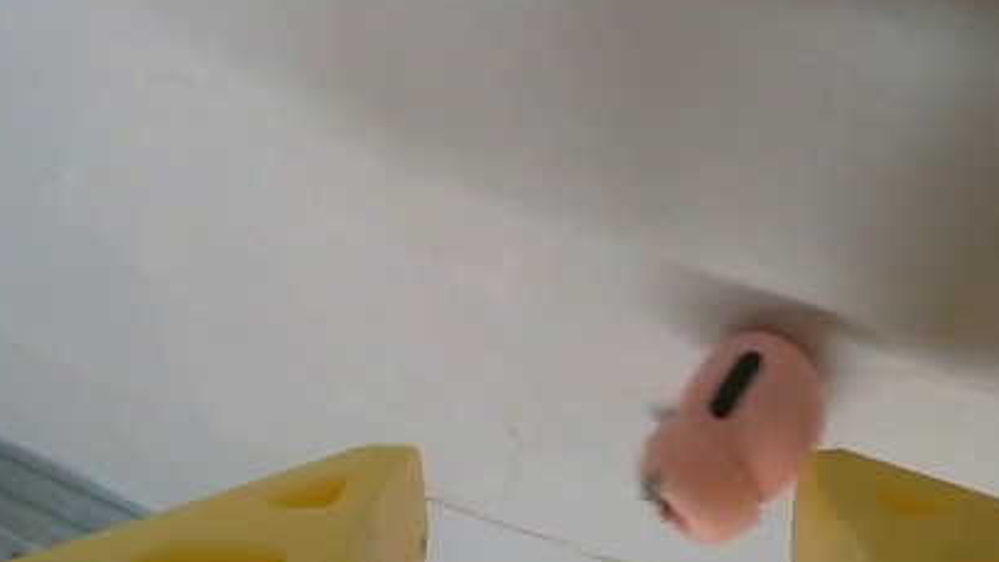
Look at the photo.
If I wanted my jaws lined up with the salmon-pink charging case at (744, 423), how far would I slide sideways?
Right 1.4 centimetres.

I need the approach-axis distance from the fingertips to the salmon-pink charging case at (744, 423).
Approximately 0.7 centimetres.

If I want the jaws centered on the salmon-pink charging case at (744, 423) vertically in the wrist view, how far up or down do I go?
Up 0.3 centimetres.

